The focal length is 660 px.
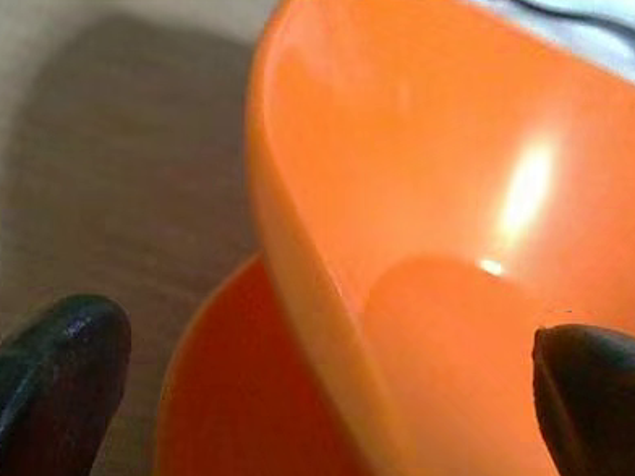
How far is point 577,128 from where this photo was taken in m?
0.206

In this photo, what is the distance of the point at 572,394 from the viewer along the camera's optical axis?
0.091m

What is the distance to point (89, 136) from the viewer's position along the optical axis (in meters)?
0.177

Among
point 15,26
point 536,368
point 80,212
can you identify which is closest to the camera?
point 536,368

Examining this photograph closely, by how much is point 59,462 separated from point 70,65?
0.151 meters

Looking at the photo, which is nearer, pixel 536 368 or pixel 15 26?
pixel 536 368

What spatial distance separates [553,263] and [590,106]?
0.049 metres

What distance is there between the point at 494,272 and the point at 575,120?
0.172 feet

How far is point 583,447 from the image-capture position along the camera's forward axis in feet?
0.288

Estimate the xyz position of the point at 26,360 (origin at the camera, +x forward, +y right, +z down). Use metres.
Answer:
(0.070, -0.033, 0.014)

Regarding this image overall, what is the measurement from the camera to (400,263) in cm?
18.2

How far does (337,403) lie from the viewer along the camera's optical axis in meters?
0.086

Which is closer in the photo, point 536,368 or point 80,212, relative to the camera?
point 536,368

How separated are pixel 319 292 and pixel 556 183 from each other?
13.7cm

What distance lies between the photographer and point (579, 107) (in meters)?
0.206

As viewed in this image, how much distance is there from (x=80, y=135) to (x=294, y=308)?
112 millimetres

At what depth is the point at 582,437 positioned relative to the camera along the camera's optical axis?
88 mm

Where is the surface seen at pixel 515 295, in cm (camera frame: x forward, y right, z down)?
(19.7, 5.8, 1.7)

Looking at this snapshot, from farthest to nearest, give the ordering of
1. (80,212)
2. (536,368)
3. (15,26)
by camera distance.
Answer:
(15,26) > (80,212) > (536,368)

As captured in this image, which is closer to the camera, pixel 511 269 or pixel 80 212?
pixel 80 212

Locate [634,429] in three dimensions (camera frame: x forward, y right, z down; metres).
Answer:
(0.078, 0.037, 0.022)

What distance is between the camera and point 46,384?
0.069 meters
